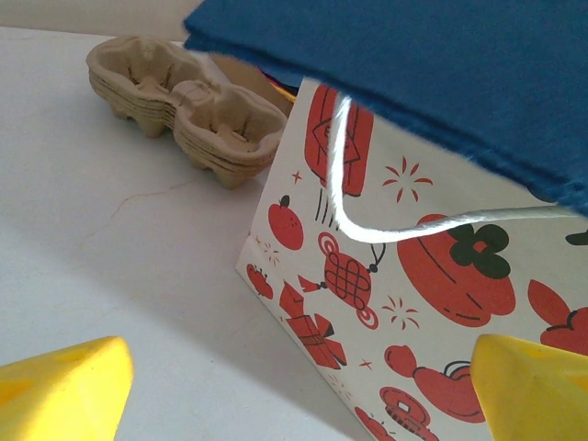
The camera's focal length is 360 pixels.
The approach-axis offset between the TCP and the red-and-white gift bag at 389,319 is 9.3 centimetres.
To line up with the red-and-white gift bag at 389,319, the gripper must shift right.
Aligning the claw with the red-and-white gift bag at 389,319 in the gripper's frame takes 5.2 centimetres right and 6.9 centimetres down.
